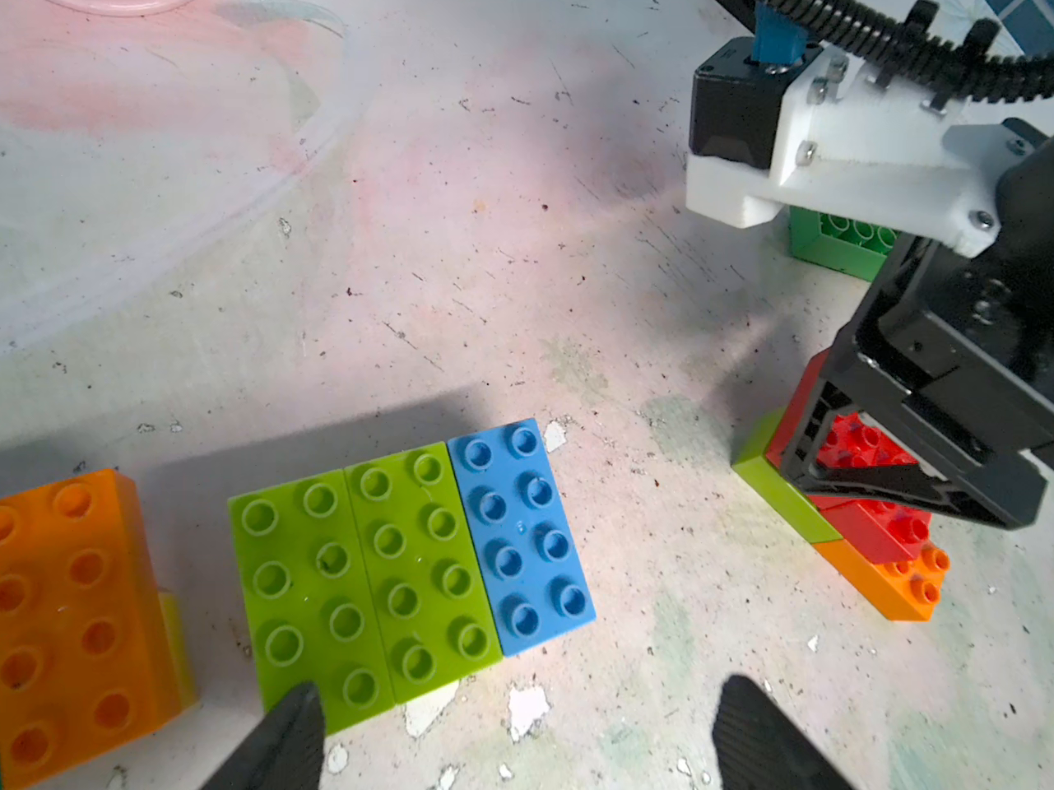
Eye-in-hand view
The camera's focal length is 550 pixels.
**Question:** If you reflected this image in a mirror held along its side edge, would the reflection show the orange brick located at column 81, row 668 to the left or right of the green brick located at column 426, row 582?
**Answer:** right

**Question:** Approaching the blue brick located at column 541, row 602 to sweep it apart from the orange brick located at column 81, row 668: come at it from the right or left, in camera terms?
**Answer:** left

